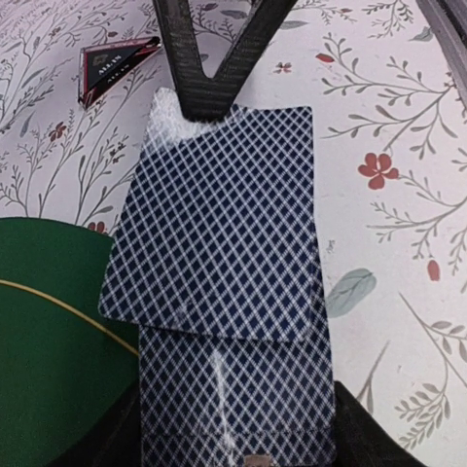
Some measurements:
How far do the arm's fingertips sit from the deck at pixel [239, 419] (centimeters)? Answer in a sentence. I estimate 2 centimetres.
Would moving the gripper 4 centimetres in its pointing direction leave it still before the top card at pixel [221, 224]? No.
To line the hand up with the top card at pixel [221, 224], how far left or right, and how far up or down (centimeters)? Tell me briefly. Approximately 0 centimetres left and 5 centimetres up.
